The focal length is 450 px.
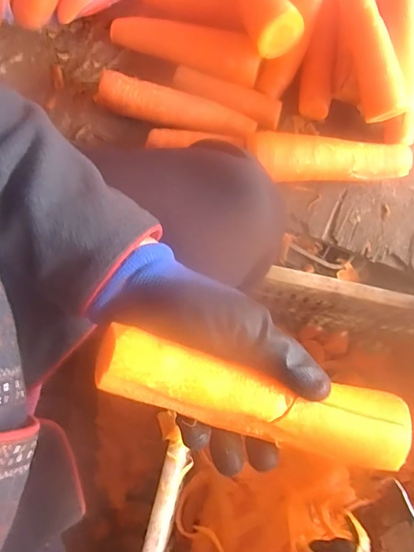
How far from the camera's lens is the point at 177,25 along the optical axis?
0.530m

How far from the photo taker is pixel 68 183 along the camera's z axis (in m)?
0.293

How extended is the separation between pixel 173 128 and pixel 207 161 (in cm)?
11.3

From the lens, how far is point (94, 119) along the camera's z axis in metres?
0.550

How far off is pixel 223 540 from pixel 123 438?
0.258 metres

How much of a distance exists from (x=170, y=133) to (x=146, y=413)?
458 mm

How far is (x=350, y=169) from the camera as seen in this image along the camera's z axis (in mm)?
478

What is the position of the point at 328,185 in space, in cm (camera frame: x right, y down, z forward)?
(14.1, -10.5, 51.3)

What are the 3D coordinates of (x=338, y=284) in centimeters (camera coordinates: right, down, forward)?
(14.4, 0.8, 49.4)

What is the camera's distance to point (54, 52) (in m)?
0.582

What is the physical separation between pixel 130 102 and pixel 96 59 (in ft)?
0.399

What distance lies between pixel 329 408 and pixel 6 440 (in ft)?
0.588

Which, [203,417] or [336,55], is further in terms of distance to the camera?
[336,55]

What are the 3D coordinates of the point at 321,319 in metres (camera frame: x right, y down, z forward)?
(0.159, 0.059, 0.624)

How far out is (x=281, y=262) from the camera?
1.676ft

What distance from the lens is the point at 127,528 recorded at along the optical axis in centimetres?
69.3

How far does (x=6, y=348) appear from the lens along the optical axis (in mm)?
253

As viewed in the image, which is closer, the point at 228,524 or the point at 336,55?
the point at 336,55

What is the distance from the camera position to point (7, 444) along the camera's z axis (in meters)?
0.230

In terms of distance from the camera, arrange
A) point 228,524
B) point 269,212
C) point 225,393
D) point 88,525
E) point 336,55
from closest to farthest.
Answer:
point 225,393
point 269,212
point 336,55
point 228,524
point 88,525

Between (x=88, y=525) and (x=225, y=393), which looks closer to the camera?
(x=225, y=393)

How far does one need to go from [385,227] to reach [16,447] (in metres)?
0.422

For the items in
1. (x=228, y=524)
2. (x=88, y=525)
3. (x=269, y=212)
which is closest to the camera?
(x=269, y=212)
